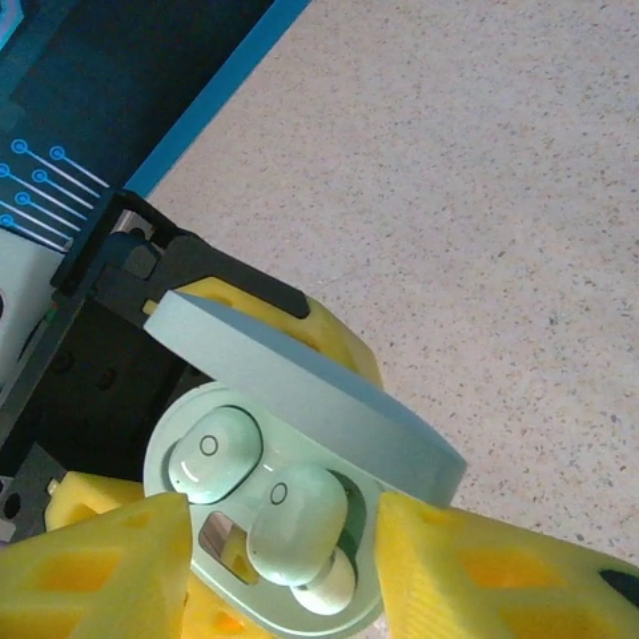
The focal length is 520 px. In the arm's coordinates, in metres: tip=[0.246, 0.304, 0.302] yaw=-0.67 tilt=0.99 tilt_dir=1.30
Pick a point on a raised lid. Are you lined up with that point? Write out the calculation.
Raised lid: at (314, 392)
Where the gripper would land if it went straight down: (285, 518)
Gap right in the picture ~ 0.015 m
Gap up in the picture ~ 0.017 m
Picture right, in the arm's axes = (cos(yaw), sin(yaw)) = (cos(-0.67), sin(-0.67)) = (0.784, -0.621)
Picture up, in the arm's axes = (-sin(yaw), cos(yaw)) = (0.621, 0.784)
Move = gap right * picture right + gap up * picture up = 0.015 * (0.784, -0.621) + 0.017 * (0.621, 0.784) = (0.022, 0.004) m
Goal = tip + move = (0.246, 0.304) + (0.022, 0.004) = (0.268, 0.308) m
Distance to move = sqrt(0.022**2 + 0.004**2) = 0.022 m
Lined up (within 0.02 m)? 0.022 >= 0.02, so no
